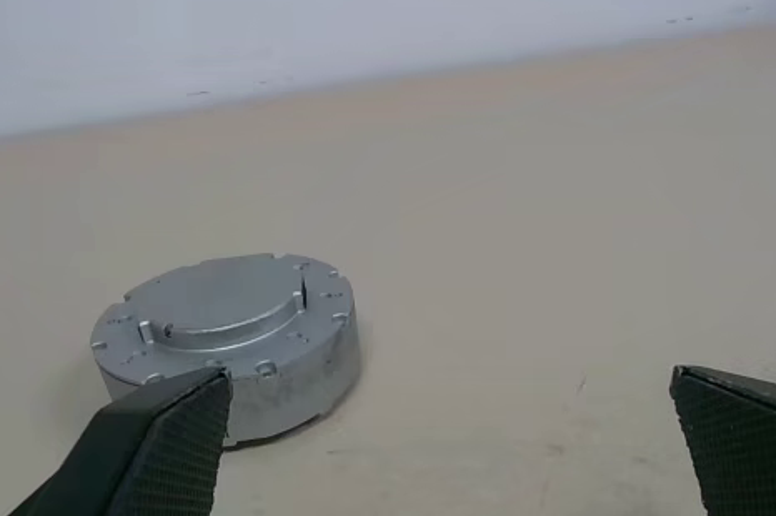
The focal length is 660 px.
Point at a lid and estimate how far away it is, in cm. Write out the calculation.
Location: (215, 300)
Edges: (103, 376), (356, 326)
Apparent size = √((356 - 103)² + (376 - 326)²) = 258 px
Real size ≈ 7.2 cm
Depth = focal length × real size / apparent size = 660 × 7.2 / 258 = 18.4 cm
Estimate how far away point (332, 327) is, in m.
0.189
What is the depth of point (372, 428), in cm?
19.2
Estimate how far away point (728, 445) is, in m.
0.086
